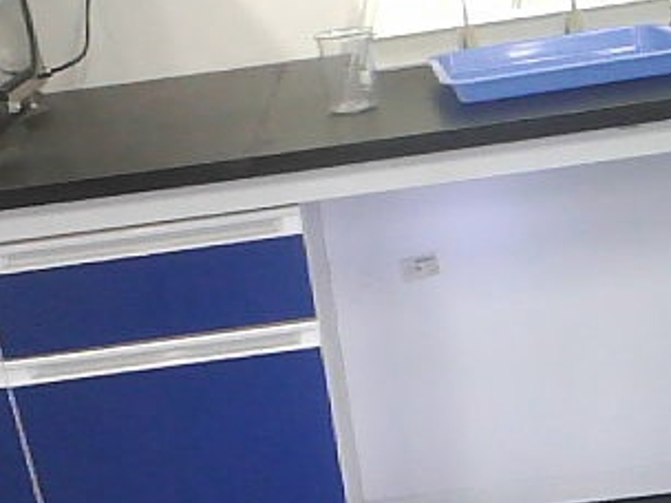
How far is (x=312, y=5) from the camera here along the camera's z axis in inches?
74.47

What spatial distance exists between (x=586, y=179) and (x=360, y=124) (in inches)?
17.79

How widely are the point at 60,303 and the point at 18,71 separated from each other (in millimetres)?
559

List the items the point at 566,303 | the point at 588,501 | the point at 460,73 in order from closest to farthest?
the point at 460,73, the point at 566,303, the point at 588,501

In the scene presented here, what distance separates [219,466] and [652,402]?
2.415 feet

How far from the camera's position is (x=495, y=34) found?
1.631 m

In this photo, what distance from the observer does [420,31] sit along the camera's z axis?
1628mm

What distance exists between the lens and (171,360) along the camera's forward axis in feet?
4.309

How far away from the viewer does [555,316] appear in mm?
1661

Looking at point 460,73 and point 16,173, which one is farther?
point 460,73

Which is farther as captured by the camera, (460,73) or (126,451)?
(460,73)

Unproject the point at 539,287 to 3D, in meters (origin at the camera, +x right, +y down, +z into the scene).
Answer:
(0.311, 0.057, 1.649)

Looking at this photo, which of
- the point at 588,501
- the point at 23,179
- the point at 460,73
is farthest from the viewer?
the point at 588,501

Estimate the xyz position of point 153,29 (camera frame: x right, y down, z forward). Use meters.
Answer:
(-0.316, -0.382, 1.913)

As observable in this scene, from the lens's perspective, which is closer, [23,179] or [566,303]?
[23,179]

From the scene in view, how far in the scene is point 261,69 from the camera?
1.874 m

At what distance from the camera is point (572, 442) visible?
67.83 inches

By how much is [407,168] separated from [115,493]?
1.811 ft

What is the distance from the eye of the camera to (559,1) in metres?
1.616

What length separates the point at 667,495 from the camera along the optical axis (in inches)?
69.73

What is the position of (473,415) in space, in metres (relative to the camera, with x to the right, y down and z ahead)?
(0.219, 0.264, 1.713)

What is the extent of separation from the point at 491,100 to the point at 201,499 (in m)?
0.615

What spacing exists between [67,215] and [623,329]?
0.874 m
